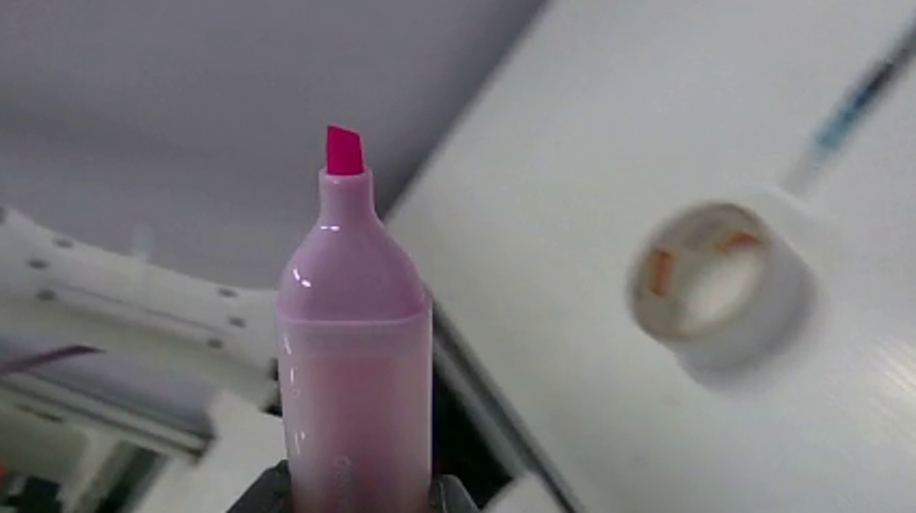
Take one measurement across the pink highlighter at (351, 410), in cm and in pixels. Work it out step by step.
Real size: about 2.4 cm
Endpoints: (283, 410), (431, 410)
Apparent size = 431 - 283 = 148 px
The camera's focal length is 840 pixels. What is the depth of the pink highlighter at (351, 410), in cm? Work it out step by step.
Depth = focal length * real size / apparent size = 840 * 2.4 / 148 = 13.6 cm
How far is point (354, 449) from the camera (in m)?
0.137
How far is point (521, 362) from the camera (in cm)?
59.9
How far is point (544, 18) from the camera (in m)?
0.740
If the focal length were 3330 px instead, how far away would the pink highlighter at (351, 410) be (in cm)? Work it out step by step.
Depth = focal length * real size / apparent size = 3330 * 2.4 / 148 = 54.0 cm
